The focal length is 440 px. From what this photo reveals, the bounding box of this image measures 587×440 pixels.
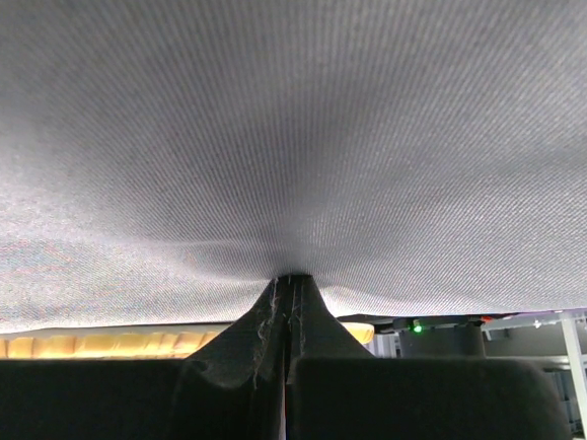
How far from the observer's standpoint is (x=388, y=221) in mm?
110

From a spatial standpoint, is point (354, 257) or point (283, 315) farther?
point (354, 257)

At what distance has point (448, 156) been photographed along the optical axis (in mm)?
85

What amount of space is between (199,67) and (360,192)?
4.6 centimetres

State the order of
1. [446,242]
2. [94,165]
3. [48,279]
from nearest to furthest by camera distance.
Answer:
[94,165] → [446,242] → [48,279]

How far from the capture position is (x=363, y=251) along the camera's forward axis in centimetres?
12.8

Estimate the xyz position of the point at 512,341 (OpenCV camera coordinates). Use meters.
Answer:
(1.031, 0.570, 1.996)

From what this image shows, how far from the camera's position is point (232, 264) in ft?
0.445

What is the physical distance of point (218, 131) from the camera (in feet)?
0.261

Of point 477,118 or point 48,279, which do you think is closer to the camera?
point 477,118

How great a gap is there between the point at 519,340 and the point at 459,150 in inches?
87.39

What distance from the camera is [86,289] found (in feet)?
0.501

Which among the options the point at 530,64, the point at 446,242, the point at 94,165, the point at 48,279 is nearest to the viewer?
the point at 530,64

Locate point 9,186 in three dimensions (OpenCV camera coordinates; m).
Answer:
(-0.060, -0.007, 0.095)

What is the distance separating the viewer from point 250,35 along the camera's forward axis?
0.062 metres

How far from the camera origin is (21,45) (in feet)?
0.208

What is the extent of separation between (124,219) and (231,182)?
1.28 inches

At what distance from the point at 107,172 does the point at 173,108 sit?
0.084ft

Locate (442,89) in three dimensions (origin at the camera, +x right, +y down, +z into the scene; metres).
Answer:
(0.024, -0.021, 0.069)

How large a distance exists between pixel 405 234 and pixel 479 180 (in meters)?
0.029

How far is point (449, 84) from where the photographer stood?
2.70 inches

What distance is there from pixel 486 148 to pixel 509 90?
0.015 m

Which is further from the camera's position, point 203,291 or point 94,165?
point 203,291
